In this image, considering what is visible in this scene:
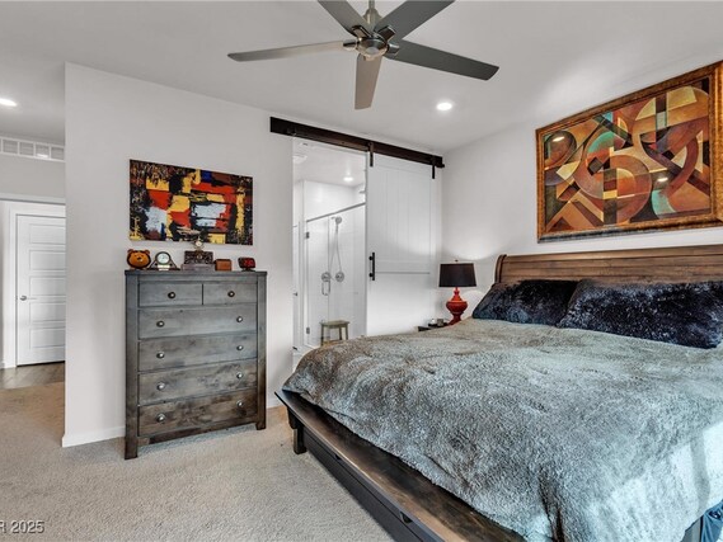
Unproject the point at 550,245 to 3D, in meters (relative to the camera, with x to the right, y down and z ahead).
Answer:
(1.71, -0.23, 3.41)

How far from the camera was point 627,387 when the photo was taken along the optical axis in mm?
1319

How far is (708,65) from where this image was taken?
2411mm

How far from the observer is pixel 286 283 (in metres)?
3.52

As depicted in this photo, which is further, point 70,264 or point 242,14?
point 70,264

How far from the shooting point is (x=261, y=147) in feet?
11.3

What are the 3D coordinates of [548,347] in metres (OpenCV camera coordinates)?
(1.05, 0.43, 2.13)

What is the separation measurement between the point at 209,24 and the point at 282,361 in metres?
2.58

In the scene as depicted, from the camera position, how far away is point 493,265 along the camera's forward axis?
12.8 feet

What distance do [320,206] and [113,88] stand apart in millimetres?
3287

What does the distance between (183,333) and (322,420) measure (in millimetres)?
1243

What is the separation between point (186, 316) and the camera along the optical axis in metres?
2.71

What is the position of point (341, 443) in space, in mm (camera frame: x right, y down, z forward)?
(-91, 801, 1800)

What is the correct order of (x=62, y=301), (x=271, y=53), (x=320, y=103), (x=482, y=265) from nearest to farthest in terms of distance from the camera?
(x=271, y=53) → (x=320, y=103) → (x=482, y=265) → (x=62, y=301)

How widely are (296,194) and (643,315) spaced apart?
480cm

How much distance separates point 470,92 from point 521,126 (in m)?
0.89

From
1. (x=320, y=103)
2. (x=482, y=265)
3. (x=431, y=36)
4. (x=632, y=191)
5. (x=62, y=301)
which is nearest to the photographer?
(x=431, y=36)

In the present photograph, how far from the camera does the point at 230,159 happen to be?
3.30 metres

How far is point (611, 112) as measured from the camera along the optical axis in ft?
9.68

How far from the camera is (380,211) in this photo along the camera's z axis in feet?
13.8

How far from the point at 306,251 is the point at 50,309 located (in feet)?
11.1

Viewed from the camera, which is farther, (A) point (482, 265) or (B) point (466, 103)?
(A) point (482, 265)

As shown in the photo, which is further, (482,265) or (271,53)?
(482,265)
